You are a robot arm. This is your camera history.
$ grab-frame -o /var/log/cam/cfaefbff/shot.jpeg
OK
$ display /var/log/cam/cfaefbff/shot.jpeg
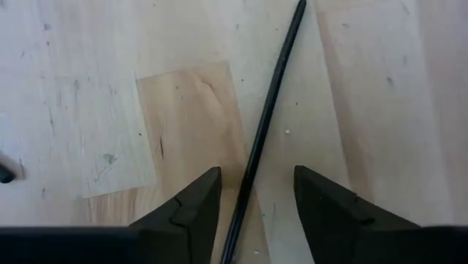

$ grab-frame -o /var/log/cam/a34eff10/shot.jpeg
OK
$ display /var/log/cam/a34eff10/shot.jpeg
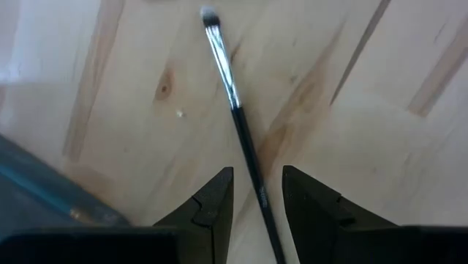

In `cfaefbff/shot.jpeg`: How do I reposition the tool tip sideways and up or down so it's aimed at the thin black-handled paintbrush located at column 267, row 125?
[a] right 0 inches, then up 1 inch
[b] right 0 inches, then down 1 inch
[a] right 0 inches, then up 1 inch
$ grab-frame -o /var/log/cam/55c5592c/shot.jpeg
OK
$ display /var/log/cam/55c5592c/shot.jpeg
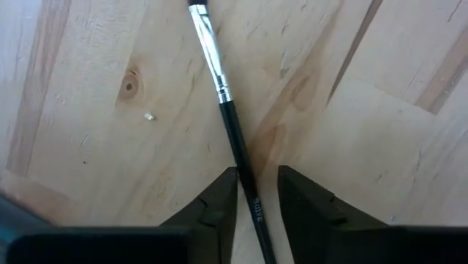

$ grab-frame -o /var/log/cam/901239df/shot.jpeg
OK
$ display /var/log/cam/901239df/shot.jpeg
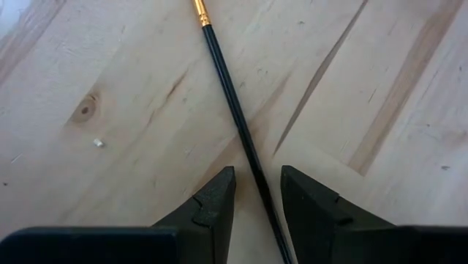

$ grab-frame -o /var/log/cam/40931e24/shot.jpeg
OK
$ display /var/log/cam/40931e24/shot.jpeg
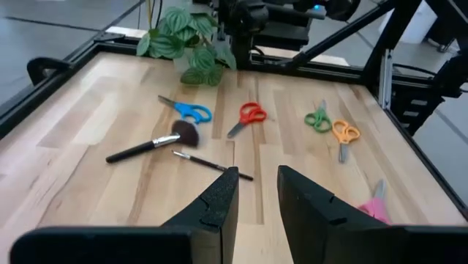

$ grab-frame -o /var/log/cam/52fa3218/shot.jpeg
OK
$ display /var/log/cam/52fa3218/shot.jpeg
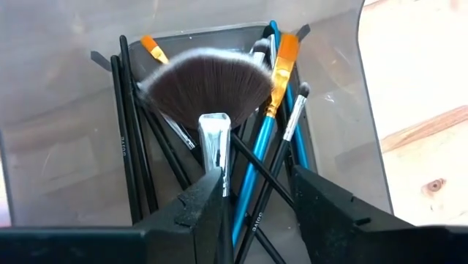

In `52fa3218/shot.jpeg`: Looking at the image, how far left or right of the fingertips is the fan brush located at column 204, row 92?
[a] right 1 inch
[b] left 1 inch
[b] left 1 inch
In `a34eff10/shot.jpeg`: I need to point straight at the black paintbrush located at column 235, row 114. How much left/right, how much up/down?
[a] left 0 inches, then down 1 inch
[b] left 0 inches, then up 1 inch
[b] left 0 inches, then up 1 inch
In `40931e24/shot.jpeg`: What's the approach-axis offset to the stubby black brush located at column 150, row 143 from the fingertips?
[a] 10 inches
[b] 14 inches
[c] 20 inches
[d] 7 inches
[a] 10 inches
